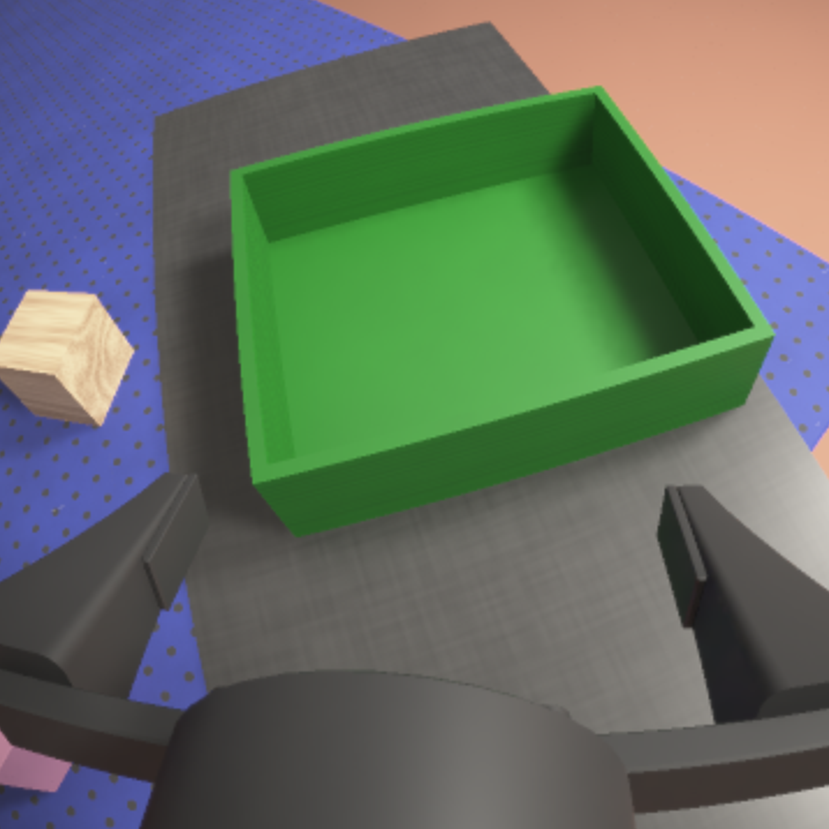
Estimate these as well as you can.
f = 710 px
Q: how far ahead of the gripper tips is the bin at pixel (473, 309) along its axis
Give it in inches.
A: 10.3 inches
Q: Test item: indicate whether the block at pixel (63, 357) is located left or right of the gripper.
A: left
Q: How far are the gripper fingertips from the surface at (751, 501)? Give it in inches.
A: 9.5 inches
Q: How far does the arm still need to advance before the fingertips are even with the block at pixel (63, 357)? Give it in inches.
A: 7.5 inches
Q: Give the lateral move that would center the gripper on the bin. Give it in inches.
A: right by 0.1 inches
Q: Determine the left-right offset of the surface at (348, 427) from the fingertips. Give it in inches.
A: left by 2.3 inches
